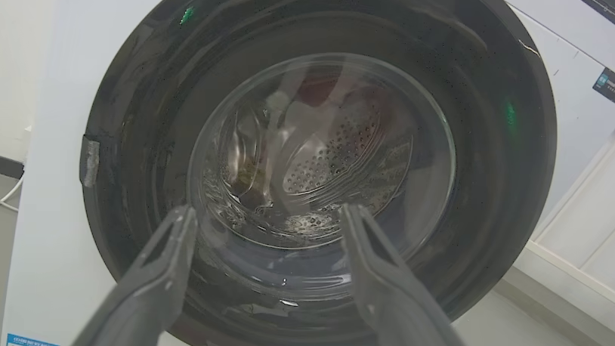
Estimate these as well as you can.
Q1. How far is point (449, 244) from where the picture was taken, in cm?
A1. 46.3 cm

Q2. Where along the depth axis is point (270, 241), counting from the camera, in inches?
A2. 19.8 in

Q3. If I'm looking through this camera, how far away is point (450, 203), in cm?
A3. 44.9 cm

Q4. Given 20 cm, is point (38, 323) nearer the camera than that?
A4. No

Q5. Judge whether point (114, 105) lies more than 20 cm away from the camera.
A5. Yes

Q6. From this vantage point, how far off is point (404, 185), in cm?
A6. 48.2 cm

